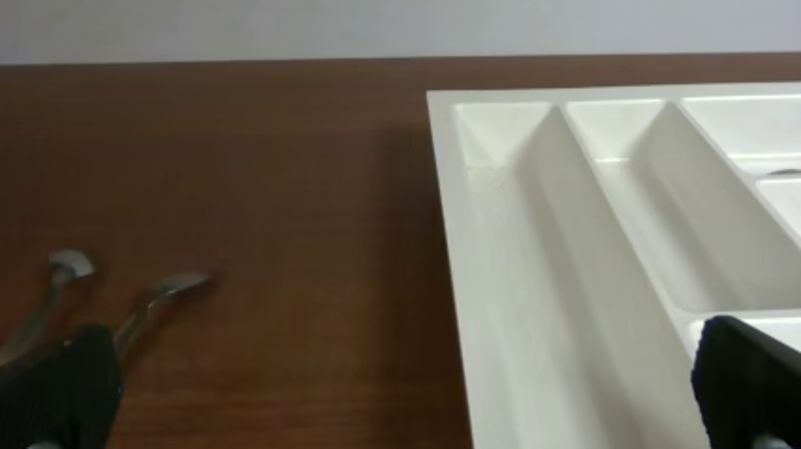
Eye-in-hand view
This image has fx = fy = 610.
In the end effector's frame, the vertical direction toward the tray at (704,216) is down.
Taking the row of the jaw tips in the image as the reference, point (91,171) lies above it.
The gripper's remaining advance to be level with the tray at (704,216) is 24.7 cm.
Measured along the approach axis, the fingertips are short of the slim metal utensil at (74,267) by 21.2 cm.
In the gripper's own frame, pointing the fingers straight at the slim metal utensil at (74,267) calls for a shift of 19.6 cm to the left and 15.2 cm down.
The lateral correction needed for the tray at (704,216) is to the right.
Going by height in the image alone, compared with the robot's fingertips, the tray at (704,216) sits higher.
